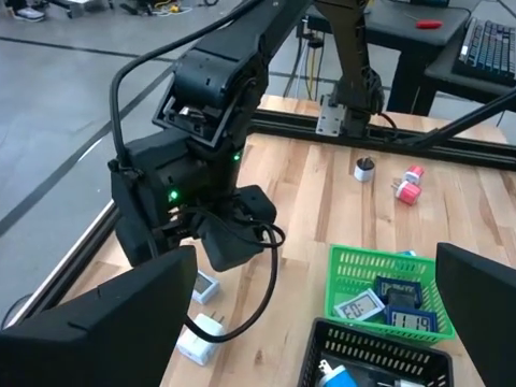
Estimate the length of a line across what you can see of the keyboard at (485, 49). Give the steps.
True size ≈ 13.9 cm
Endpoints: (462, 44), (515, 57)
Size in pixels = √((515 - 462)² + (57 - 44)²) = 55 px
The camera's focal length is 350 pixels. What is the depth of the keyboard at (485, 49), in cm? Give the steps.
Depth = focal length · true size / size in pixels = 350 · 13.9 / 55 = 88.5 cm
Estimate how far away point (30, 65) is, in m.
2.81
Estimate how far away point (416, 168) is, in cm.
66.8
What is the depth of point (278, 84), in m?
2.76
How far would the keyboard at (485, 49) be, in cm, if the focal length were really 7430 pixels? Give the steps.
Depth = focal length · true size / size in pixels = 7430 · 13.9 / 55 = 1877.8 cm
